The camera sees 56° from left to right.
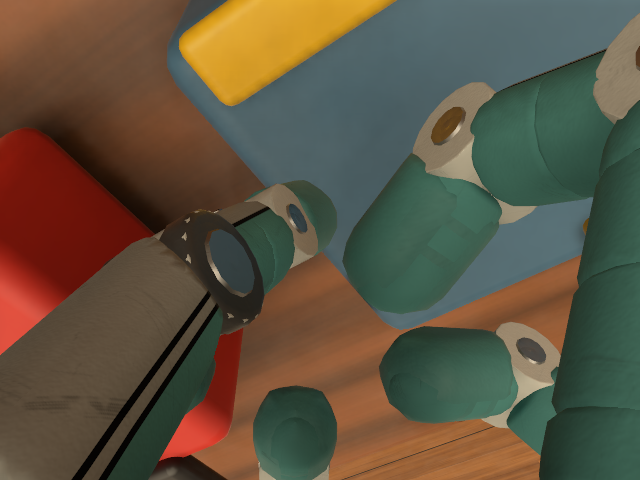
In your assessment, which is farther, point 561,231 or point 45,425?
point 561,231

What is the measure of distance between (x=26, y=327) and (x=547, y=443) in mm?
177

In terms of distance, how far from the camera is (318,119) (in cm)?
15.9

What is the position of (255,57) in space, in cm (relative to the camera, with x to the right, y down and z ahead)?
(-1.6, -4.4, 14.5)

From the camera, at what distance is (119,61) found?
0.216 meters

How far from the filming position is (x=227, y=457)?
0.382 meters

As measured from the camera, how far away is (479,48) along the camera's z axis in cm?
14.7

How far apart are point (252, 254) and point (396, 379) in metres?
0.041

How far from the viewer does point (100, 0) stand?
20.2 centimetres

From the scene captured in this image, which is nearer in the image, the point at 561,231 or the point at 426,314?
the point at 561,231

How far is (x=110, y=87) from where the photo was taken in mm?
222

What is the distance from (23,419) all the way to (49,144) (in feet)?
0.617

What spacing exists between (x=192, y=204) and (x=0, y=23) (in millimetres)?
96

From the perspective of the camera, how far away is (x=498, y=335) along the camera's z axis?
12.3 centimetres

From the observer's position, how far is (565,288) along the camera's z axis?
29.0cm

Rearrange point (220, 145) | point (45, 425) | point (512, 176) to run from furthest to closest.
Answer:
point (220, 145), point (512, 176), point (45, 425)

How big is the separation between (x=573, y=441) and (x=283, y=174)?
13.2cm

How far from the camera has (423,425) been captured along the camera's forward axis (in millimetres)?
361

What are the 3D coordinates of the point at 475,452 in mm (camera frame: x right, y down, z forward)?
(492, 672, 1885)

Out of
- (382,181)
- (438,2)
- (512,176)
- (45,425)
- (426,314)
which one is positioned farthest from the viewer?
(426,314)

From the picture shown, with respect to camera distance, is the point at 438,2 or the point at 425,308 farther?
the point at 438,2

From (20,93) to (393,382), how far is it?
186 millimetres

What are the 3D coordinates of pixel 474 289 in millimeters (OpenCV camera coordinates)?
(52, 17, 199)
